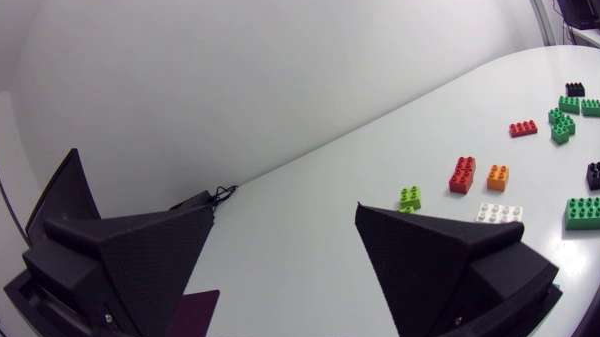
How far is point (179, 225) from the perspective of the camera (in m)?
0.080

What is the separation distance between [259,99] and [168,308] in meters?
0.740

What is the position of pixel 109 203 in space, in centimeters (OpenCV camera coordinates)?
(-105.8, 22.3, 93.4)

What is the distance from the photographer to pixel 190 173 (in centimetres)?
85.1

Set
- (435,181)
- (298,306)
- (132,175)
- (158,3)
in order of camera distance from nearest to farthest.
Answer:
(298,306) < (435,181) < (158,3) < (132,175)

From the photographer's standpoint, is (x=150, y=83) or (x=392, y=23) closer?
(x=392, y=23)

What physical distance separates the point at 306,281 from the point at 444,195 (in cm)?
24.4

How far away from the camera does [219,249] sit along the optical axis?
1.640 ft

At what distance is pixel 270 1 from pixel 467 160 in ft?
2.375

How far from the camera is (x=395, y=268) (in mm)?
81

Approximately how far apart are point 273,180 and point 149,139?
56.0 cm

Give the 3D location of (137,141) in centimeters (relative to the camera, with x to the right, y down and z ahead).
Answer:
(-69.7, -10.5, 79.2)

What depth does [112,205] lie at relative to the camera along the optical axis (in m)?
0.937

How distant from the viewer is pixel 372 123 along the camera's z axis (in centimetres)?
73.3

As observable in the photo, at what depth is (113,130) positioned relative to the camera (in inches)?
30.30

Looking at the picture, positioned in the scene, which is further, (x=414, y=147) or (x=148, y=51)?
(x=148, y=51)

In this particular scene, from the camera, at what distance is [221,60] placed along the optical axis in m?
0.683

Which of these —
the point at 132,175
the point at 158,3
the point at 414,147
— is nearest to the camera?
the point at 414,147

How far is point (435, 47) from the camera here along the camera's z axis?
0.652 meters

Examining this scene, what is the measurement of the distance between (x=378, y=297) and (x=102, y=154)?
1245mm

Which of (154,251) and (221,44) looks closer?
(154,251)

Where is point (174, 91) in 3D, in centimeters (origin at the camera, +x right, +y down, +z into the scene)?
(-46.5, -28.2, 71.8)

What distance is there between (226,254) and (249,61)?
1.955ft
